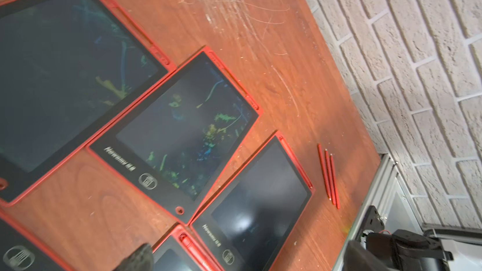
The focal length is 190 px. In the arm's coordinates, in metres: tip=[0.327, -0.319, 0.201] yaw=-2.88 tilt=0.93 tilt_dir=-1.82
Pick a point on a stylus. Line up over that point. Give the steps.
Stylus: pixel (203, 262)
Spot straight below the gripper: (171, 220)
Gap right in the picture: about 0.045 m
Gap up in the picture: about -0.050 m
Picture right, in the arm's axes = (cos(yaw), sin(yaw)) = (cos(-2.88), sin(-2.88)) = (-0.966, -0.259)
Picture up, in the arm's axes = (-sin(yaw), cos(yaw)) = (0.259, -0.966)
Move = gap right * picture right + gap up * picture up = 0.045 * (-0.966, -0.259) + (-0.050) * (0.259, -0.966) = (-0.056, 0.037) m
Goal = tip + move = (0.327, -0.319) + (-0.056, 0.037) = (0.271, -0.282) m
Length of the move = sqrt((-0.056)^2 + 0.037^2) = 0.067 m
Lined up before moving (within 0.02 m)? 0.067 >= 0.02, so no
